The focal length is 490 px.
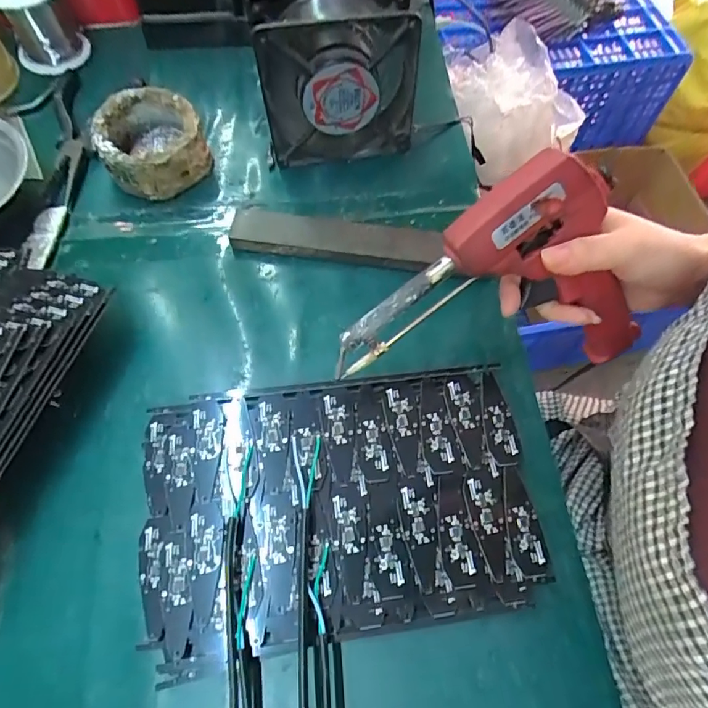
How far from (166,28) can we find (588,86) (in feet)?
3.088

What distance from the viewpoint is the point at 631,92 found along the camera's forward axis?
3.568 feet

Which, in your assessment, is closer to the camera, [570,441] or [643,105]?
[570,441]

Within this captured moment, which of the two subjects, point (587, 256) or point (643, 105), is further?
point (643, 105)

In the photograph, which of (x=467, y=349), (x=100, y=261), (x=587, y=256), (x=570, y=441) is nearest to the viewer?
(x=587, y=256)

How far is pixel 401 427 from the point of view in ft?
1.077

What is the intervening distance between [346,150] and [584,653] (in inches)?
16.43

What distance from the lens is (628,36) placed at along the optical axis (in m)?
1.090

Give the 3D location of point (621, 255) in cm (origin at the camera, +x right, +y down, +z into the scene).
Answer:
(15.4, -5.7, 27.4)

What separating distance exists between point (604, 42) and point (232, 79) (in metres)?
1.000

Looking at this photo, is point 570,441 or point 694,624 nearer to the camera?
point 694,624

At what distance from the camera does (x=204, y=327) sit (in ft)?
1.245

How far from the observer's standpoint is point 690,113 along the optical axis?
1136 millimetres

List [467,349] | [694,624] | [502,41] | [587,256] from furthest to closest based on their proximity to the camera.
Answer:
1. [502,41]
2. [467,349]
3. [587,256]
4. [694,624]

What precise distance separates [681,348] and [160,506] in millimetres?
311

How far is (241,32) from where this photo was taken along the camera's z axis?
483mm

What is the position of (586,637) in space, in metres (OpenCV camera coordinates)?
(0.140, 0.171, 0.280)

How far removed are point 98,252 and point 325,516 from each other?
27.3 cm

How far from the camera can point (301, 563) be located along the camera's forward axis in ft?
0.956

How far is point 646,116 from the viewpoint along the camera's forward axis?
1113 millimetres

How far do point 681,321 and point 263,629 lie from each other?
0.296m

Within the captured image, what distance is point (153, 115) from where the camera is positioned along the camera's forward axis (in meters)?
0.439

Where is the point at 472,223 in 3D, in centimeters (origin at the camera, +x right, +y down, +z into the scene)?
(6.7, -7.3, 27.5)
